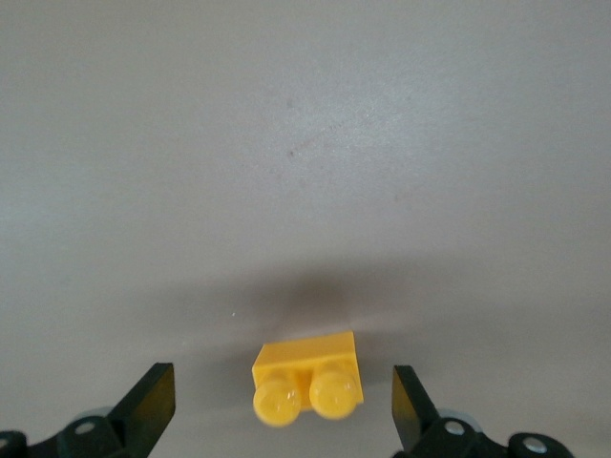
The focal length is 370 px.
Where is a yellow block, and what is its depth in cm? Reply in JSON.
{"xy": [304, 374], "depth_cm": 21.5}
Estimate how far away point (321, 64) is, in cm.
23.6
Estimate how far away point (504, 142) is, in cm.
23.5
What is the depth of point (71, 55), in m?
0.24
